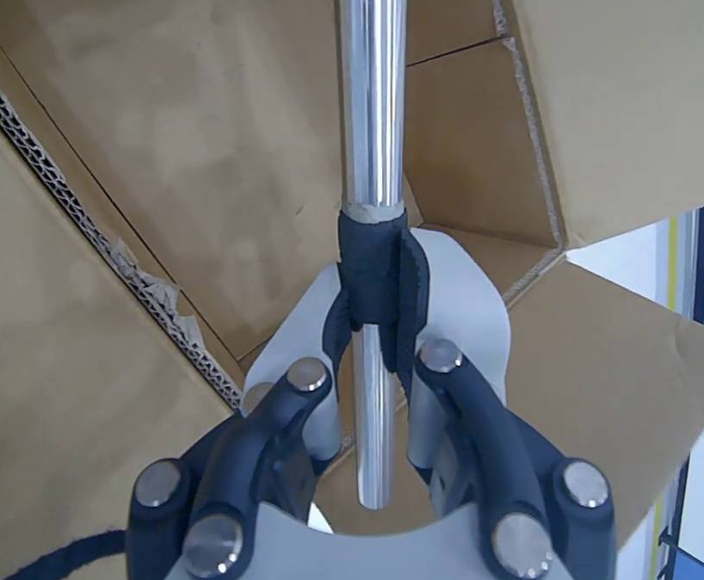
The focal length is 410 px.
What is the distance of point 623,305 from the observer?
25.9 cm

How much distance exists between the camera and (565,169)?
23.3 centimetres

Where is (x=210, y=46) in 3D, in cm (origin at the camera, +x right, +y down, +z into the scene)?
(-10.4, -17.0, 28.0)

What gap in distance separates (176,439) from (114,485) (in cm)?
2.7

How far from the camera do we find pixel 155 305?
173 mm

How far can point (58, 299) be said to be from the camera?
0.15m

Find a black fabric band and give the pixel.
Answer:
(370, 273)

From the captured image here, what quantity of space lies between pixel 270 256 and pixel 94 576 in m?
0.22

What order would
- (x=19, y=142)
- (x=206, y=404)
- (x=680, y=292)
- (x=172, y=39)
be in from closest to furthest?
(x=19, y=142) < (x=206, y=404) < (x=172, y=39) < (x=680, y=292)

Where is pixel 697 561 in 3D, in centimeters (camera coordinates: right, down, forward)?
(249.4, 199.9, 287.8)

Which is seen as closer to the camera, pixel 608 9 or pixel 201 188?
pixel 608 9

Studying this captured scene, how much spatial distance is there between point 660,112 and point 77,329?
1.024ft

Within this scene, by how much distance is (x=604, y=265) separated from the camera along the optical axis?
5.752 feet

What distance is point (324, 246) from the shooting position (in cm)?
36.7

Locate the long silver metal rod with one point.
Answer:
[370,46]

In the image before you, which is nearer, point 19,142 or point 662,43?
point 19,142

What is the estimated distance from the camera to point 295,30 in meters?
0.30

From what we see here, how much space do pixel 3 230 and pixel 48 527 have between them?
0.11 metres

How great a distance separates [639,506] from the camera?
0.19 m
